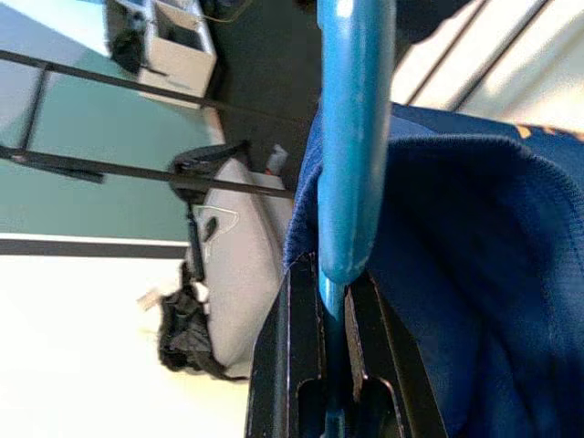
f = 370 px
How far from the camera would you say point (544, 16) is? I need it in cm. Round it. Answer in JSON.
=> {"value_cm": 77}
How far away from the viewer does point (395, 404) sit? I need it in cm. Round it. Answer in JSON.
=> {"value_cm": 6}
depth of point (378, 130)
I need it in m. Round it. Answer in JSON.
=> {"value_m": 0.06}
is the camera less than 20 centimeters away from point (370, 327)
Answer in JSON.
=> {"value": true}
